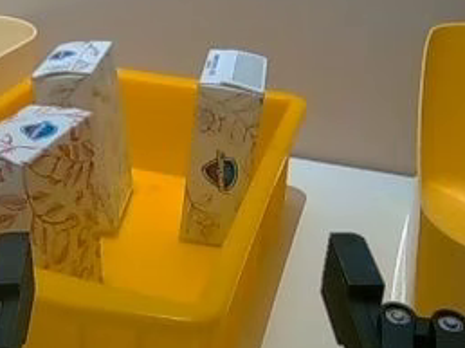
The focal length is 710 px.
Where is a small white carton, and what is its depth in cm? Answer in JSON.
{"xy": [231, 87], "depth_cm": 37.0}
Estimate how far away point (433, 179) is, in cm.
47.5
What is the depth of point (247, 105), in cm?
36.9
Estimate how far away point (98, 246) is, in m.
0.357
